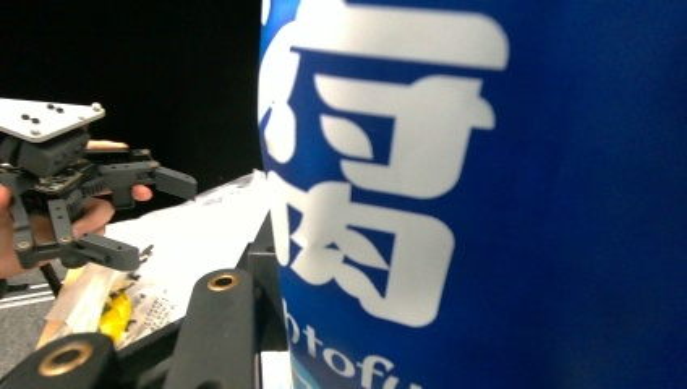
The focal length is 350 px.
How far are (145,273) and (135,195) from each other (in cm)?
8.2

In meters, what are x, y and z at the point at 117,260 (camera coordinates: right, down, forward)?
(-0.159, 0.046, 0.247)

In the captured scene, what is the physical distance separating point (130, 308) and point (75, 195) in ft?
0.382

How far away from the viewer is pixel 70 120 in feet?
0.901

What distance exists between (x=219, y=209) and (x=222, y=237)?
3.5cm

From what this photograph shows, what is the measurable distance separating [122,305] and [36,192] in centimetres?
12.2

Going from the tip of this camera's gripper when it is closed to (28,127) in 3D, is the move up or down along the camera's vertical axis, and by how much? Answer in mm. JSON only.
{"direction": "up", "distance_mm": 58}

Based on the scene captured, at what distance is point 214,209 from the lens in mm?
394

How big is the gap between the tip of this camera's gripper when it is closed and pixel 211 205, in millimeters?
325

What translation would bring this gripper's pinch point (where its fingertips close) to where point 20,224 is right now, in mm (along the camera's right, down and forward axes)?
(-234, 12, 132)

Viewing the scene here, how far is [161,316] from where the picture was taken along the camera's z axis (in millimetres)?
323

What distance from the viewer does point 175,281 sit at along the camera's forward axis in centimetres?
34.6

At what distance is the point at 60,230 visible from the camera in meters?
0.251

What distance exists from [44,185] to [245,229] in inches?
6.83

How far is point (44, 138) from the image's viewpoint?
0.841ft

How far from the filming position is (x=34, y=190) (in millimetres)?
265

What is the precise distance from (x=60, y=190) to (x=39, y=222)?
0.090 ft

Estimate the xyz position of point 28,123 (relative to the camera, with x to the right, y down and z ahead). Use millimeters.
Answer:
(-230, -53, 256)

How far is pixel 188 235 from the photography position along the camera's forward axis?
1.243ft

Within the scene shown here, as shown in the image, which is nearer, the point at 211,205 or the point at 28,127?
the point at 28,127

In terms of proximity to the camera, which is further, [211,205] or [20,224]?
[211,205]

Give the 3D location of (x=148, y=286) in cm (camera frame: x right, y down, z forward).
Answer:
(-19.0, 8.9, 34.3)

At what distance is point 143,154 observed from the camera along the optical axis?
0.338 metres
